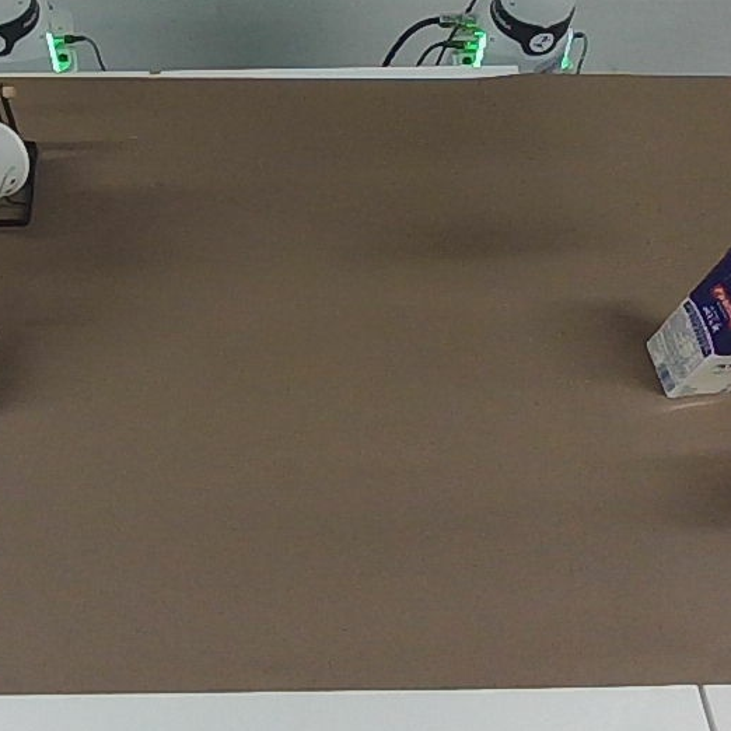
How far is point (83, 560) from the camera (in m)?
0.84
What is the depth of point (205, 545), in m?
0.86
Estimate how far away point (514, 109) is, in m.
1.21
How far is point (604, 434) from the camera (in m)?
0.93
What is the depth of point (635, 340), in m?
0.99
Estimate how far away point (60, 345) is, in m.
0.98
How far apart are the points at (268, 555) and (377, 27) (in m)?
1.41
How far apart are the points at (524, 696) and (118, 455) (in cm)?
45.2
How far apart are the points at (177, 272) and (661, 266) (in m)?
0.59
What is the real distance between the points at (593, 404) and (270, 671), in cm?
44.8
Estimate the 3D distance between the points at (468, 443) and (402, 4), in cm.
127.1
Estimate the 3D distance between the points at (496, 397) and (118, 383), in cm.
42.1
